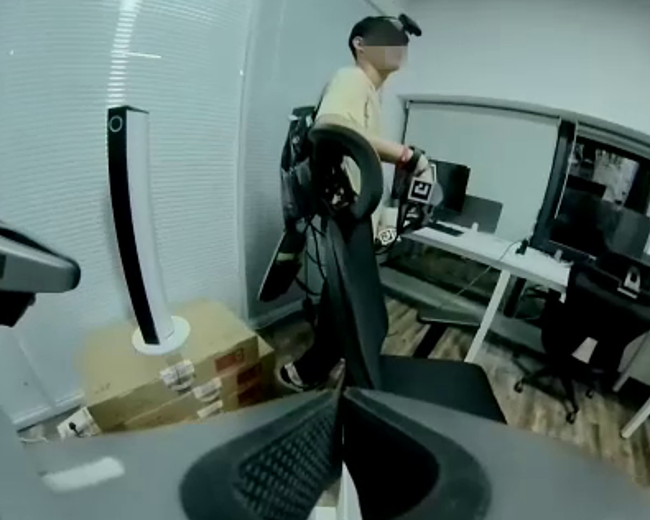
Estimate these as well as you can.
Is the spot at (176,361) more remote from the camera than the spot at (458,201)? no
Estimate the extra distance from the camera to the spot at (497,239) compared with the spot at (250,367). (Unit: feet) about 1.7ft
I need to know which of the spot at (298,336) and the spot at (273,364) is farther from the camera. the spot at (298,336)
How far does the spot at (298,336) sit from the spot at (176,361) (feet)? about 3.0ft
